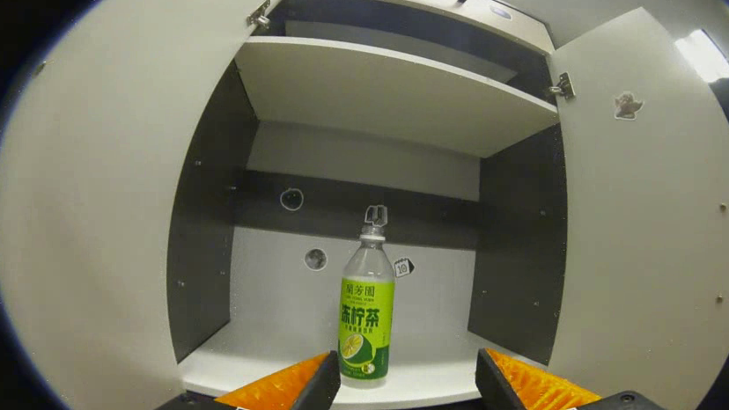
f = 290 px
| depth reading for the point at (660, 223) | 16.5 cm. |
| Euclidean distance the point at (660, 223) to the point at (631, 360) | 17.3 cm. |
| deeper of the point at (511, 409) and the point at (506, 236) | The point at (506, 236). |
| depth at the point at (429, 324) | 51.6 cm. |
